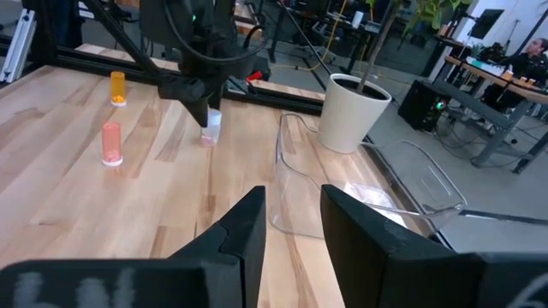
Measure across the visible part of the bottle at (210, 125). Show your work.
True size ≈ 6.6 cm
Endpoints: (207, 144), (214, 109)
Size in pixels = √((214 - 207)² + (144 - 109)²) = 36 px
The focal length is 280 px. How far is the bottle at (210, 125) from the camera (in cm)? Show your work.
Depth = focal length × true size / size in pixels = 280 × 6.6 / 36 = 51.3 cm
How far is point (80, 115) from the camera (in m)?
0.48
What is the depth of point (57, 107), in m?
0.49
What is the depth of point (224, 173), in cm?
45.3
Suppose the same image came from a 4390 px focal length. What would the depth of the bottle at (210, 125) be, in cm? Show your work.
Depth = focal length × true size / size in pixels = 4390 × 6.6 / 36 = 804.8 cm
